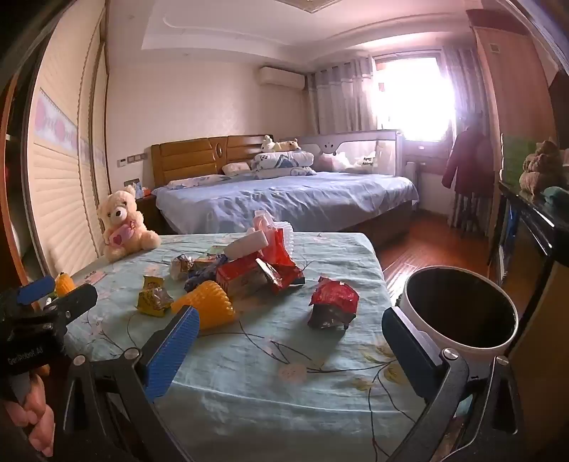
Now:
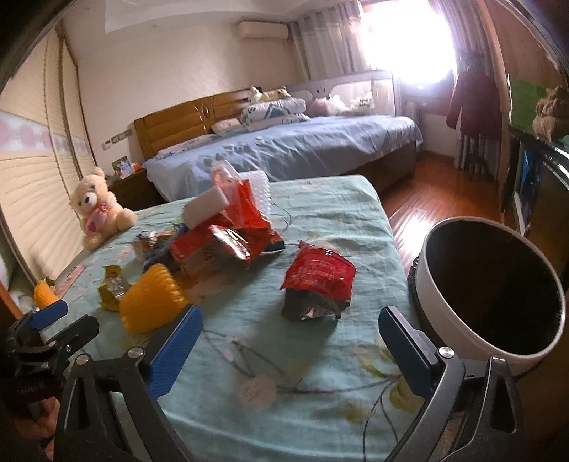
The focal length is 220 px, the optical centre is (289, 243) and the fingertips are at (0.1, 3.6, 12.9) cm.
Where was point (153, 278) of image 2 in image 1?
[209, 290]
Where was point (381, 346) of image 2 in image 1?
[376, 345]
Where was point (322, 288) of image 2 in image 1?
[339, 304]
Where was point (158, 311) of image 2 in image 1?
[211, 315]
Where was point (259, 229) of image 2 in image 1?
[288, 266]
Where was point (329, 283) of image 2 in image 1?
[344, 302]
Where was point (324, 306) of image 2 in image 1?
[337, 320]
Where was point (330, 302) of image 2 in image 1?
[341, 318]
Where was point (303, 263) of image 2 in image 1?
[326, 289]
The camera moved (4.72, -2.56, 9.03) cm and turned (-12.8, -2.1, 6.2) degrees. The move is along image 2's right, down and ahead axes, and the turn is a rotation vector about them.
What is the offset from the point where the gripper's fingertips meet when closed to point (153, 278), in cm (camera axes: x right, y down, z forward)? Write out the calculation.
Match in image 1: (209, 290)
Lens distortion: too large to triangulate
Depth ≈ 19.0 cm
Right of the camera ≈ -13.7 cm
Down from the camera ≈ 3.5 cm
Offset = (right, down, depth) - fingertips = (-13.7, 3.5, 19.0) - (0.1, 3.6, 12.9) = (-13.8, -0.1, 6.1) cm
Between the fingers? no
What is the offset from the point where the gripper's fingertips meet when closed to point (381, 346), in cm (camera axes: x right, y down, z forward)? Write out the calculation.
Match in image 1: (376, 345)
Lens distortion: significant, but it mostly cancels in the depth
Without the rotation = (376, 345) rotated by (12.8, 2.1, -6.2) degrees = (387, 282)
Shift in y = 282 - 346 = -64 px
Pixels from centre = 282 - 243 = 39 px
Depth = (focal length × move down - pixels from centre × move ahead) / shift = (220 × (-2.56) - 39 × 9.03) / (-64) = (-563.2 - 352.17) / (-64) = -915.37 / (-64) = 14.3 cm
Right of the camera ≈ 7.0 cm
Down from the camera ≈ 7.8 cm
Offset = (right, down, depth) - fingertips = (7.0, 7.8, 14.3) - (0.1, 3.6, 12.9) = (6.9, 4.2, 1.4) cm
Between the fingers? no
